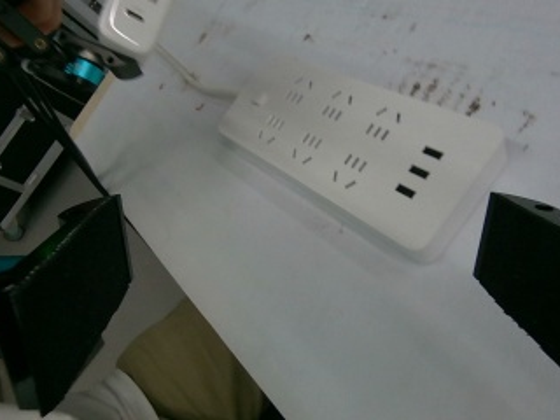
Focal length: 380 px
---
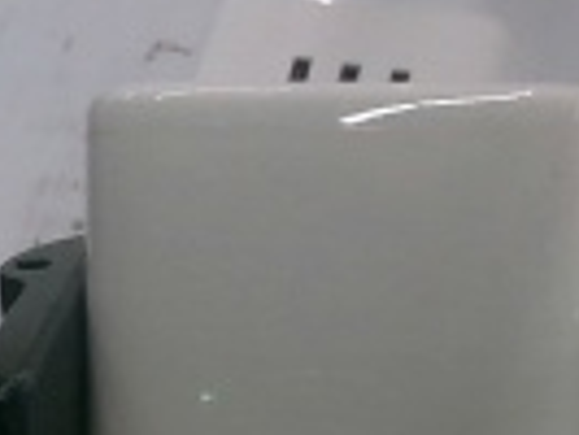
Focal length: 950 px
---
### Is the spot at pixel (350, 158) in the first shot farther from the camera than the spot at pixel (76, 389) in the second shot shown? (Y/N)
Y

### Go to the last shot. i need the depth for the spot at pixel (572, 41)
30.4 centimeters

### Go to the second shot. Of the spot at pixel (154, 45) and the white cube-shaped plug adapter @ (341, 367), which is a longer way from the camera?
the spot at pixel (154, 45)

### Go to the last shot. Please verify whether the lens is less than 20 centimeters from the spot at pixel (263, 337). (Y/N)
Y

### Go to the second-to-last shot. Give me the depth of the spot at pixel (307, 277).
27.5 centimeters

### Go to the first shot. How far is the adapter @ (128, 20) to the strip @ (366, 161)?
16.1 centimeters

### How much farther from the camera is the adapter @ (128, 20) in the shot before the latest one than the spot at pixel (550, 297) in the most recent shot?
10.9 centimeters

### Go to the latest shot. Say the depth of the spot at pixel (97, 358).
8.4 centimeters

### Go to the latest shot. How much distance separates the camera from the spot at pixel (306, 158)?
8.2 centimeters

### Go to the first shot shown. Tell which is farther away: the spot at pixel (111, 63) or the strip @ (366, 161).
the strip @ (366, 161)

